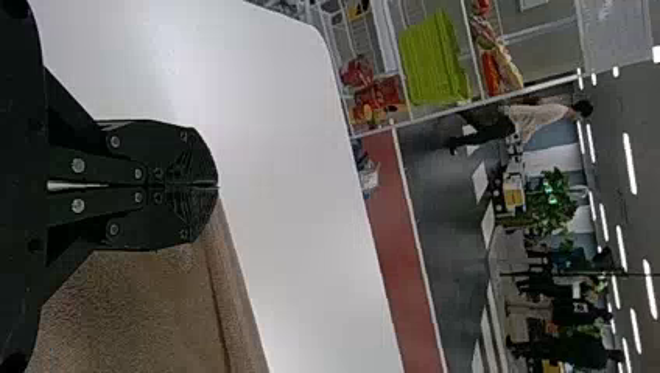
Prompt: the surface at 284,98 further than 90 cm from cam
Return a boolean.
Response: False

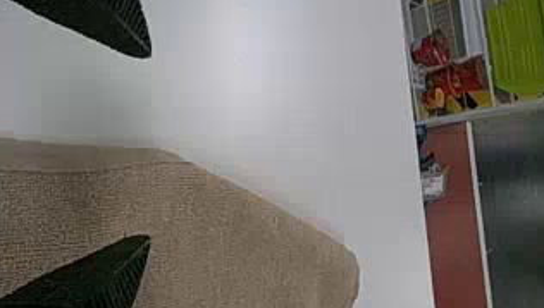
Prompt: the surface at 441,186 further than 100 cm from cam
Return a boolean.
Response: True

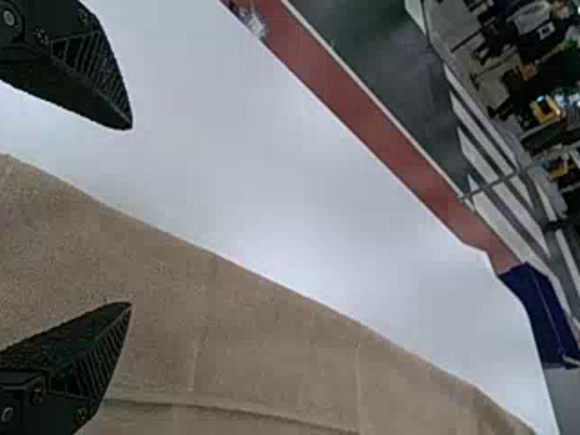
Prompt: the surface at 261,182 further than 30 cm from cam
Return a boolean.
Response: True

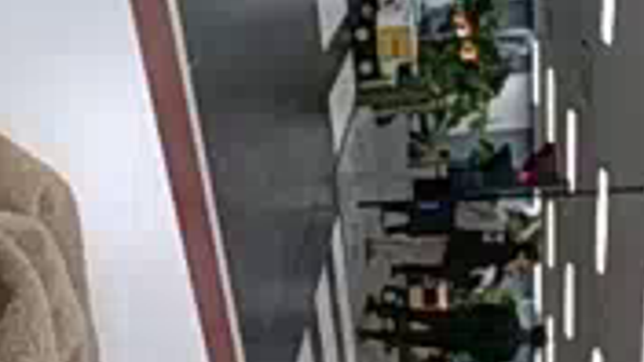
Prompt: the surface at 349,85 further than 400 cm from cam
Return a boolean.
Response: True

